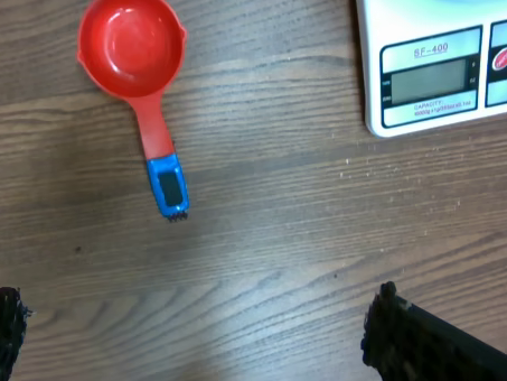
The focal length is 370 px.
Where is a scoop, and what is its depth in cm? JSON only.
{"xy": [131, 31], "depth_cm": 23.8}
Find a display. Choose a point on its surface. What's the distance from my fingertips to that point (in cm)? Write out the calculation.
Where the fingertips would meet: at (197, 309), depth ≈ 9.5 cm
Display: at (432, 80), depth ≈ 24.1 cm
Ahead = object depth - fingertip depth = 24.1 - 9.5 = 14.6 cm
Right of the fingertips ≈ 15.5 cm
Down from the fingertips ≈ -10.1 cm
Distance = √(ahead² + right² + down²) = √(14.6² + 15.5² + (-10.1)²) = 23.6 cm
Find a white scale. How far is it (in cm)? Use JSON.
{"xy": [460, 33], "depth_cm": 23.1}
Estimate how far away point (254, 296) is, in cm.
29.4
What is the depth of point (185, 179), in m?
0.27
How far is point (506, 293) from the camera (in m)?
0.30
